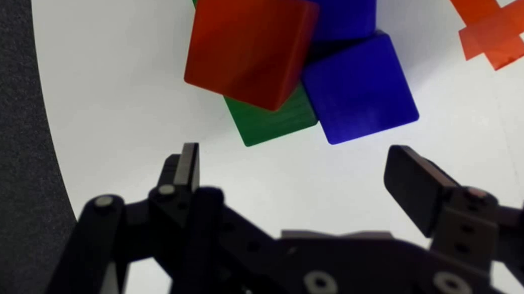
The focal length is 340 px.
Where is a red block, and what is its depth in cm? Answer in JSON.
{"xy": [255, 24], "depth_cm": 14.9}
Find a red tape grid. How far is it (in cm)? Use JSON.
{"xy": [496, 24], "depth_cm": 19.8}
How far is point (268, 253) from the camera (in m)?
0.081
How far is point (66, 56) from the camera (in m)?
0.325
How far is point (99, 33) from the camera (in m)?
0.304
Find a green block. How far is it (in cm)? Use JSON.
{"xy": [263, 125], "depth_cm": 21.4}
